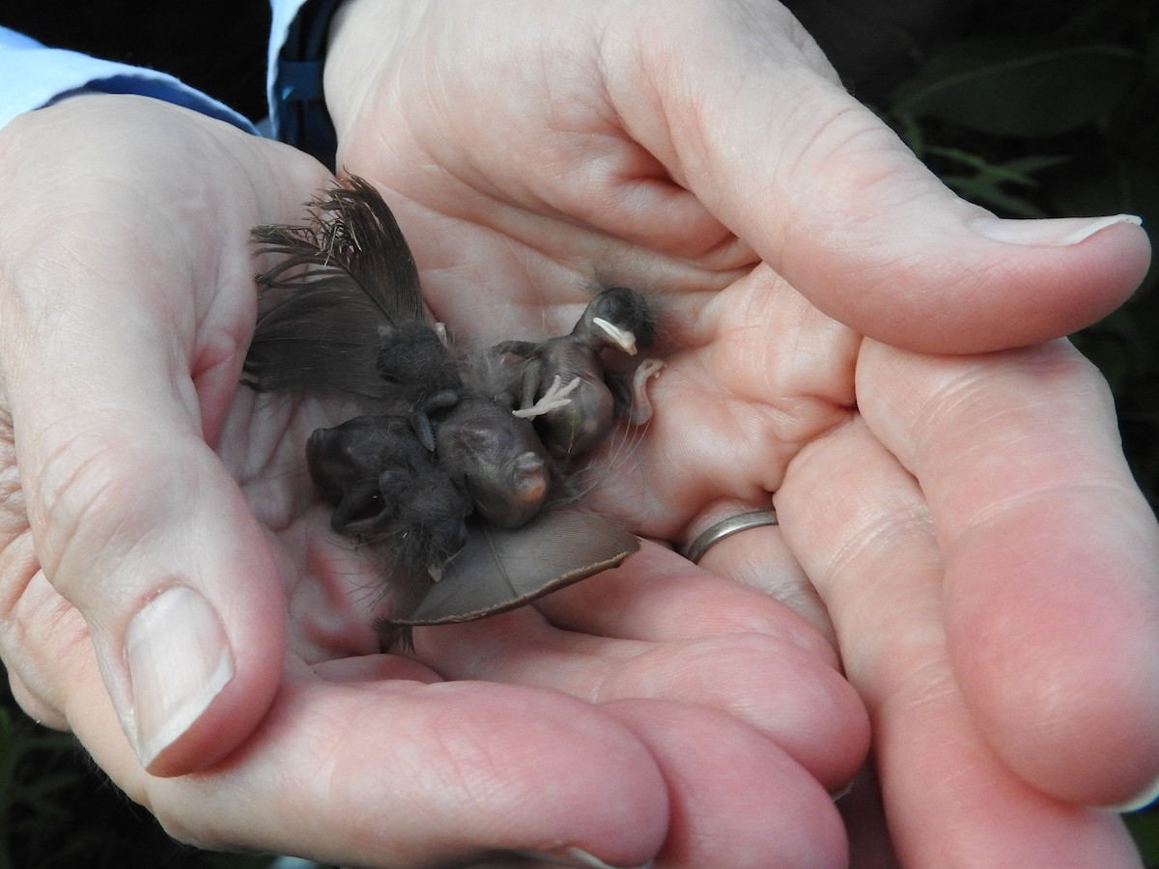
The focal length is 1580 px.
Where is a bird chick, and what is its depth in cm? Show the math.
Pixel: (578, 372)
Edges: (535, 428), (638, 294)
Size in the image = sqrt((638 - 535)**2 + (428 - 294)**2) = 169 px
Actual size ~ 2.3 cm
Depth = focal length * actual size / size in the image = 1580 * 2.3 / 169 = 21.5 cm
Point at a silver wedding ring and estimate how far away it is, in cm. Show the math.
Pixel: (728, 531)
Edges: (683, 552), (775, 510)
Size in the image = sqrt((775 - 683)**2 + (552 - 510)**2) = 101 px
Actual size ~ 1.4 cm
Depth = focal length * actual size / size in the image = 1580 * 1.4 / 101 = 21.9 cm
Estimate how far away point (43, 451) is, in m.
0.164
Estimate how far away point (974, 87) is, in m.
0.282
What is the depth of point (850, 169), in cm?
17.6
